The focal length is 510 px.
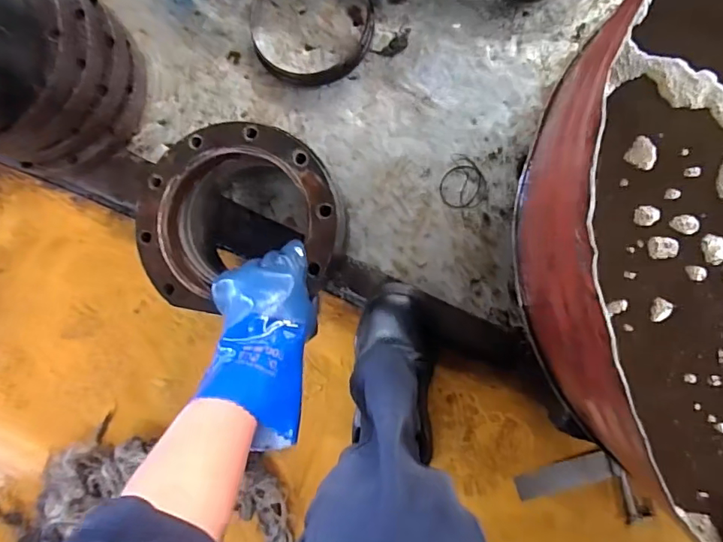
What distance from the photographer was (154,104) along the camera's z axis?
28.16 inches

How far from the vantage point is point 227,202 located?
686 millimetres

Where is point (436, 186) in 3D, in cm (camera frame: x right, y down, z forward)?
(9.9, -11.2, 66.3)

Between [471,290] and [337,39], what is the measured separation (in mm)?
394

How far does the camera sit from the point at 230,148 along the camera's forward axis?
557 millimetres

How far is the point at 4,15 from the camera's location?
51.3cm

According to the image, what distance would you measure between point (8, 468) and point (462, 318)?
28.32 inches

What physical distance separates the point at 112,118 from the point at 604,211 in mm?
610

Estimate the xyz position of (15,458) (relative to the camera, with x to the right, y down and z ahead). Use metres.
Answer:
(-0.525, 0.284, 0.782)

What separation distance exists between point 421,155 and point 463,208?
9.0cm

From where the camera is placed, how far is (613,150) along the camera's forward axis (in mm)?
341

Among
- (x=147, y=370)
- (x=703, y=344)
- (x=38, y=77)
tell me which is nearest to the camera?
(x=703, y=344)

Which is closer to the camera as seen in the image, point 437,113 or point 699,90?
point 699,90

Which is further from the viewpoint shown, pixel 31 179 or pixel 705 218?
pixel 31 179

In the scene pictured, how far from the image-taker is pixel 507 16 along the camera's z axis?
65.8 cm

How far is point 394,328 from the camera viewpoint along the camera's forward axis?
63.5 centimetres

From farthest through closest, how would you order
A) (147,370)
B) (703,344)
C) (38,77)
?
1. (147,370)
2. (38,77)
3. (703,344)

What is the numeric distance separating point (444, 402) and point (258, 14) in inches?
23.63

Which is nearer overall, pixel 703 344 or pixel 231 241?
pixel 703 344

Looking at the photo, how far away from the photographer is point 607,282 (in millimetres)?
338

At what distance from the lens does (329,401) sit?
0.72 meters

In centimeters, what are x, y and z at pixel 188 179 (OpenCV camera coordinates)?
(-19.6, -10.4, 57.1)

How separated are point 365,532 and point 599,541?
547 mm
